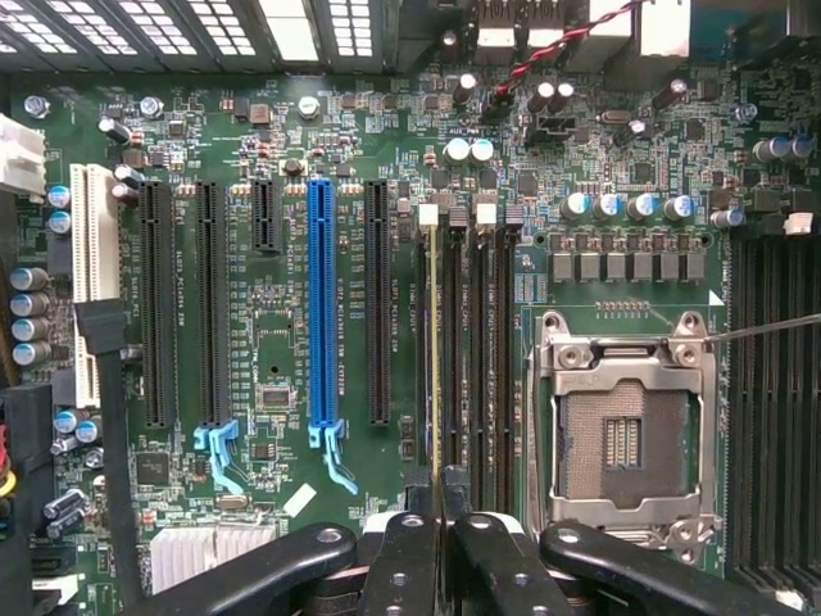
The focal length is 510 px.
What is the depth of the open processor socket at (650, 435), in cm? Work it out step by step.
True size ~ 6.6 cm
Edges: (552, 438), (715, 434)
Size in pixels = sqrt((715 - 552)**2 + (438 - 434)**2) = 163 px
Distance from the camera = focal length * true size / size in pixels = 510 * 6.6 / 163 = 20.7 cm
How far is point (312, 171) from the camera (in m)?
0.19
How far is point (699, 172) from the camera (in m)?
0.20
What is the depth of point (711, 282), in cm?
19.9
